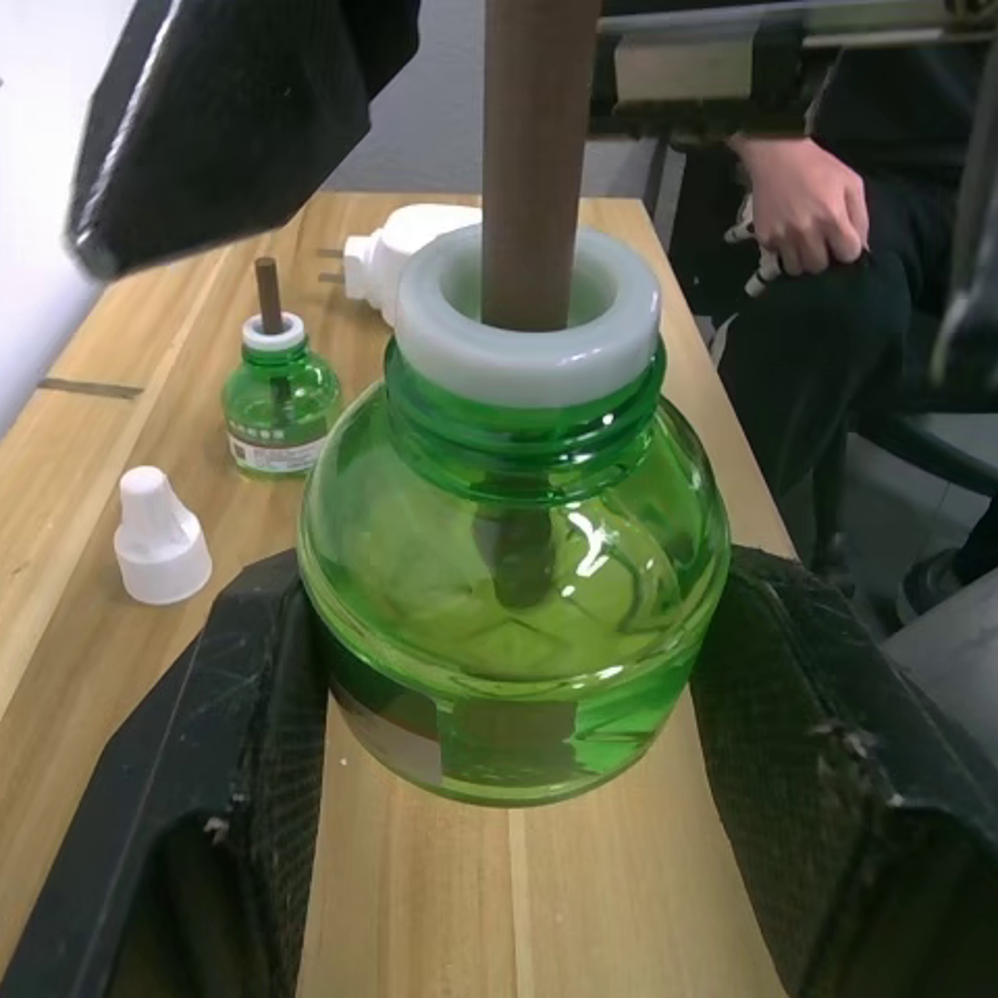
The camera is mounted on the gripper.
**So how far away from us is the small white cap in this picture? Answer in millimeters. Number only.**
252

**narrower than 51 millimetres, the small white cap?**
Yes

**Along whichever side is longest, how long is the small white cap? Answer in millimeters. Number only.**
44

